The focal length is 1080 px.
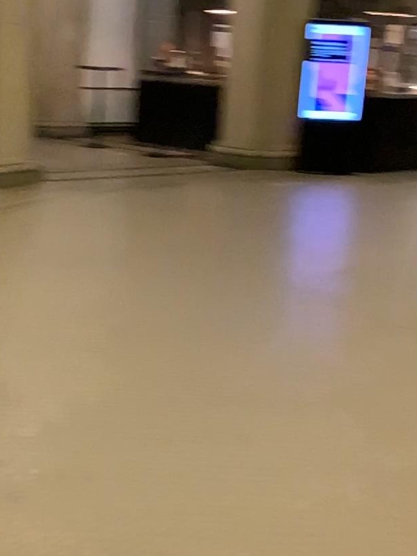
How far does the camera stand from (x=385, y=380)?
15.6ft

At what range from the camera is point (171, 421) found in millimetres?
4070

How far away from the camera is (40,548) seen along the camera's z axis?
2979 millimetres

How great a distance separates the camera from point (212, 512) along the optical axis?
3.30m
